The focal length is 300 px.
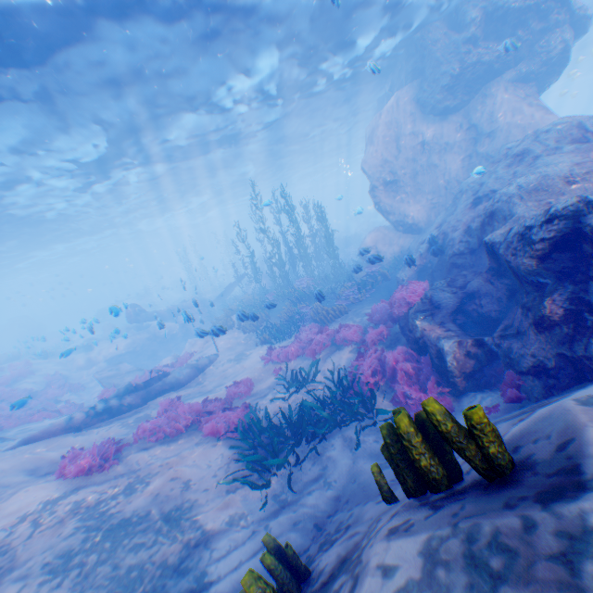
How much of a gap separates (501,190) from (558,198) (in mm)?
1466

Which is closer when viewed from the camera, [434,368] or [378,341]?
[434,368]

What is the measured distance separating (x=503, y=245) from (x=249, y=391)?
28.6ft

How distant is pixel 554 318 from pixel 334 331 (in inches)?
298

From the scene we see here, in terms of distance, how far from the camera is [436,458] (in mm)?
2332

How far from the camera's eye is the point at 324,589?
2.70 m

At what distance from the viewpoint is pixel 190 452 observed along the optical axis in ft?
26.3

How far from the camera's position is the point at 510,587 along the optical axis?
4.20 ft

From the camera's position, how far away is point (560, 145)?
31.0 feet

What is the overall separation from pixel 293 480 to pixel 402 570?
17.0ft

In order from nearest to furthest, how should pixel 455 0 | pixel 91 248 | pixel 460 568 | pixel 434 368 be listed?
pixel 460 568 < pixel 434 368 < pixel 455 0 < pixel 91 248

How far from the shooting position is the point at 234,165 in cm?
2912

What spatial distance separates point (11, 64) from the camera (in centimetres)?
962

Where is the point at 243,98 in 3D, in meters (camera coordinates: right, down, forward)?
(-3.02, -11.20, 16.78)

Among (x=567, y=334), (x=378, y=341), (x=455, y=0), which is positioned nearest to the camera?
(x=567, y=334)

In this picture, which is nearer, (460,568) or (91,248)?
(460,568)

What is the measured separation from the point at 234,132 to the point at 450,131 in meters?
14.0

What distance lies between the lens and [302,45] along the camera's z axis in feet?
45.2

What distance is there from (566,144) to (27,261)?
2242 inches

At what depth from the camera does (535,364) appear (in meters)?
5.11

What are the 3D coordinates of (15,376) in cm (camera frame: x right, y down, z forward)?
(-1924, 548, 2028)

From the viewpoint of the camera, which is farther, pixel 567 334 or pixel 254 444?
pixel 254 444

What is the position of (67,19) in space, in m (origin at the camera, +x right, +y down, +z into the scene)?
(-6.78, -8.18, 8.77)
